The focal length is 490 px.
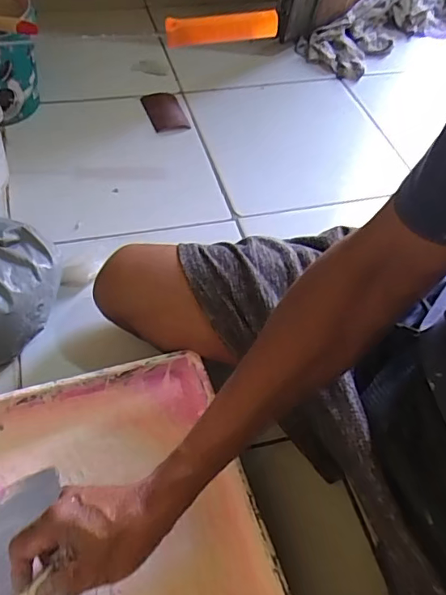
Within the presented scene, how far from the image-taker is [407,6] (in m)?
1.114

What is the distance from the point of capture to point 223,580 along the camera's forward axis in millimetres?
421

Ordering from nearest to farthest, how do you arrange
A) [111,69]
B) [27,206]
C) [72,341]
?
[72,341], [27,206], [111,69]

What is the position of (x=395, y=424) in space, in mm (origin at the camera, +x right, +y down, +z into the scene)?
(125, 92, 377)

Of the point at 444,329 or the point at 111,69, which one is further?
the point at 111,69

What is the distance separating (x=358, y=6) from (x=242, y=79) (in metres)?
0.357

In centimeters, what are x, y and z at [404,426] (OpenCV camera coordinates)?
(12.9, 9.1, 37.1)

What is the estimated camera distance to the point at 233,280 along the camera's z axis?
0.477 m

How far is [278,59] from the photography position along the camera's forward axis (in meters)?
1.014

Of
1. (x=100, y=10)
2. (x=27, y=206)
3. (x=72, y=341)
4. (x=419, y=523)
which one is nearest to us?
(x=419, y=523)

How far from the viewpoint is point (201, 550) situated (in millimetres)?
430

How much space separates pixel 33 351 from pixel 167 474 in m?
0.325

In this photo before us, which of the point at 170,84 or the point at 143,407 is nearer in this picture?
the point at 143,407

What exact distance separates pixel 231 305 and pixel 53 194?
0.374m

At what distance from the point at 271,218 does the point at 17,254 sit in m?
0.381

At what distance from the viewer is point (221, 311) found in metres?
0.475

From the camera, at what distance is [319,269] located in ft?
1.212

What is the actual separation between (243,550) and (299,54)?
3.126ft

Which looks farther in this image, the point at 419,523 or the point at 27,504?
the point at 27,504

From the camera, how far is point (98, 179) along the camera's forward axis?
2.408 feet

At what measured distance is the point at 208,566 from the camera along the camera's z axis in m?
0.426

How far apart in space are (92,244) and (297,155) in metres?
0.445

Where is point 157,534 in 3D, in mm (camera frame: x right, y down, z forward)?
(-47, 165, 347)
